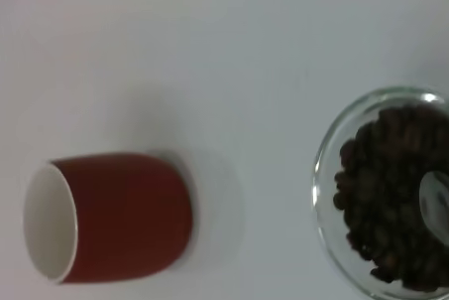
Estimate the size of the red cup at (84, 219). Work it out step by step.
Physical span: about 11.3 cm
Endpoints: (23, 225), (192, 210)
Apparent span = sqrt((192 - 23)^2 + (225 - 210)^2) = 170 px
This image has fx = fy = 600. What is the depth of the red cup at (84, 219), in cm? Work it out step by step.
Depth = focal length * physical span / apparent span = 600 * 11.3 / 170 = 39.9 cm
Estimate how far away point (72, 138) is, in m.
0.546
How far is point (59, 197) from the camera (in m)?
0.405
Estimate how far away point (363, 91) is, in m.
0.336
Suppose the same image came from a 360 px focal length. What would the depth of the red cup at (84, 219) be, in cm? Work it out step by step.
Depth = focal length * physical span / apparent span = 360 * 11.3 / 170 = 23.9 cm
